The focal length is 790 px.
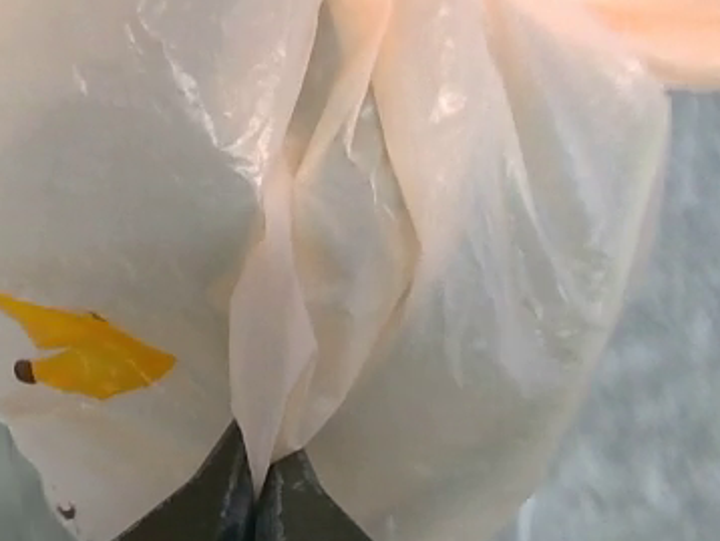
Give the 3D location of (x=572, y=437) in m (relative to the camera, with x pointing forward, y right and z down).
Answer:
(0.322, 0.086, 0.068)

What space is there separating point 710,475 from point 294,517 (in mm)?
318

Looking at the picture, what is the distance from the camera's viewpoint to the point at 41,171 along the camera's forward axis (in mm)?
159

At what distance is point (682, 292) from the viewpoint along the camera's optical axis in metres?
0.365

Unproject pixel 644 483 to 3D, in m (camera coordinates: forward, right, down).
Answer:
(0.338, 0.121, 0.091)

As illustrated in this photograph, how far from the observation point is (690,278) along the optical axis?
36.9cm

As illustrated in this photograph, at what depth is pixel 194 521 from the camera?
9.1 centimetres

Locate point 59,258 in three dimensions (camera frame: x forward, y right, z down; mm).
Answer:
(164, -64, -3)

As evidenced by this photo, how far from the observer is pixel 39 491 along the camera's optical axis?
222 mm

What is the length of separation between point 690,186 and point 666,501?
0.144 m

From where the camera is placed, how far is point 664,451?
346 mm

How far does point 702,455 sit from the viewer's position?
14.06 inches

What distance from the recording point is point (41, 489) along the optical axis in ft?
0.728

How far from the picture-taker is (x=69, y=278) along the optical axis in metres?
0.167
